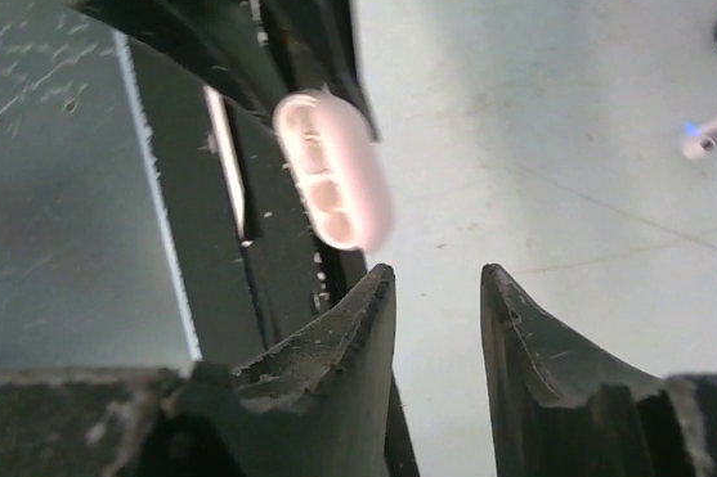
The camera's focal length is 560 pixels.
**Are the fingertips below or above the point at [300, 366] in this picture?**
above

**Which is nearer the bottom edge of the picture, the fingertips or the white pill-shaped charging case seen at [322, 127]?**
the fingertips

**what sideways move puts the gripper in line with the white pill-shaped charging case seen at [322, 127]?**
left: 4.4 centimetres

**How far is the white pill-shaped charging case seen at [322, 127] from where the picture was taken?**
21.3 centimetres

